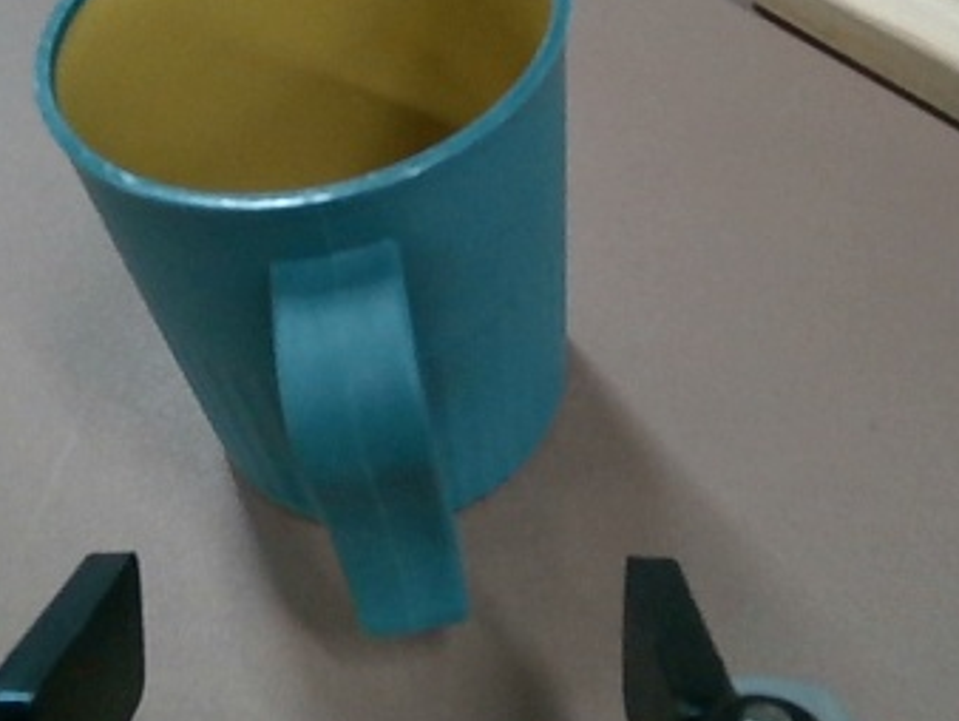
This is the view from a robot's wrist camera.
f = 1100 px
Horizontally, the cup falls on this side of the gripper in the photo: left
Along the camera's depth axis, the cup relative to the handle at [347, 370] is farther.
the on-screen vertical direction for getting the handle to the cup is up
